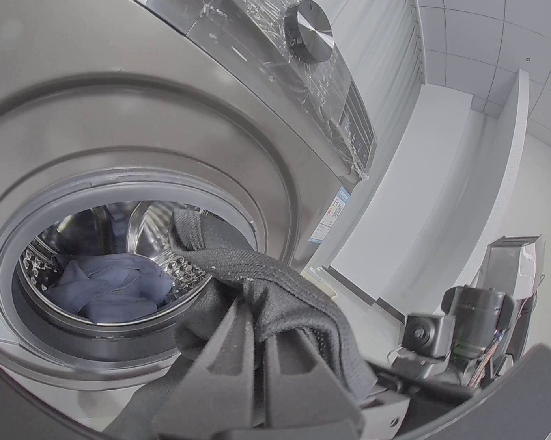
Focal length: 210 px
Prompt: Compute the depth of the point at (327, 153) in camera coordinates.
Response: Roughly 25.5 centimetres from the viewpoint.

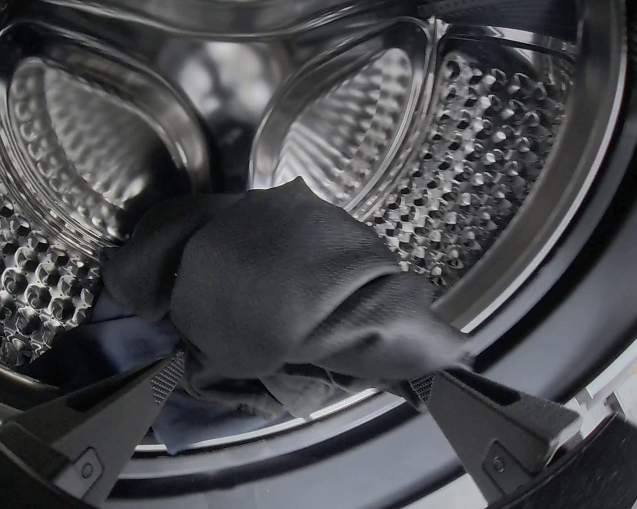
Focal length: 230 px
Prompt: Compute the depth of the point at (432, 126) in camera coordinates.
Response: Roughly 26.2 centimetres from the viewpoint.

